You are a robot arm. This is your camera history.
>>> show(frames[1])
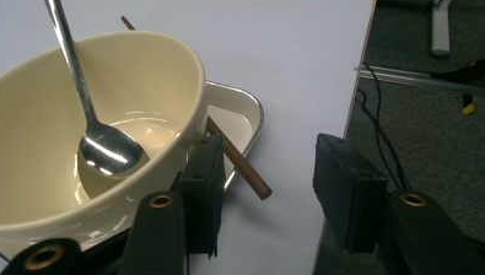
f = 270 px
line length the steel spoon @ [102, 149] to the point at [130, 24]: 22.8 centimetres
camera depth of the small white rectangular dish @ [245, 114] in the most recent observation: 19.3 centimetres
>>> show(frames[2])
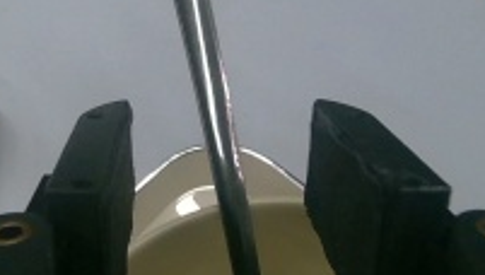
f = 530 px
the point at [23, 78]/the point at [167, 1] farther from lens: the point at [167, 1]
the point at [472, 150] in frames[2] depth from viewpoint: 23.7 centimetres
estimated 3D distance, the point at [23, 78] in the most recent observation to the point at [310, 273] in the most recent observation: 14.7 centimetres
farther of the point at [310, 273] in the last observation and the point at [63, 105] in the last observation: the point at [63, 105] in the last observation
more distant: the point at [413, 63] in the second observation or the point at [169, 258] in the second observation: the point at [413, 63] in the second observation
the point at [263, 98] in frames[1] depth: 21.0 centimetres
